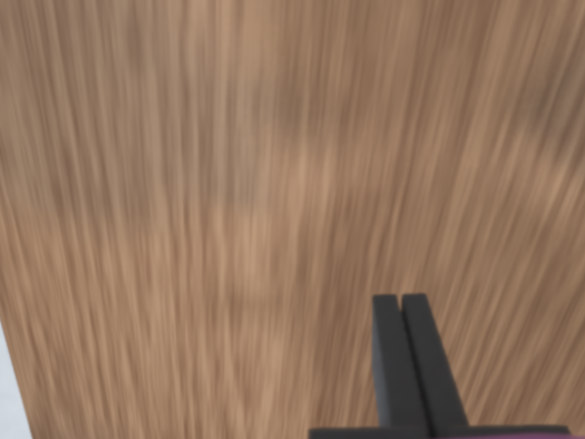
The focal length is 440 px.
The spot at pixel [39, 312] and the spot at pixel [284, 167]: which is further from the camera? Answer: the spot at pixel [39, 312]
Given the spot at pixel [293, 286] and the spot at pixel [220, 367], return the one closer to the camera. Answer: the spot at pixel [293, 286]
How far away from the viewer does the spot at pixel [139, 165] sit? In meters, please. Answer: 0.126 metres
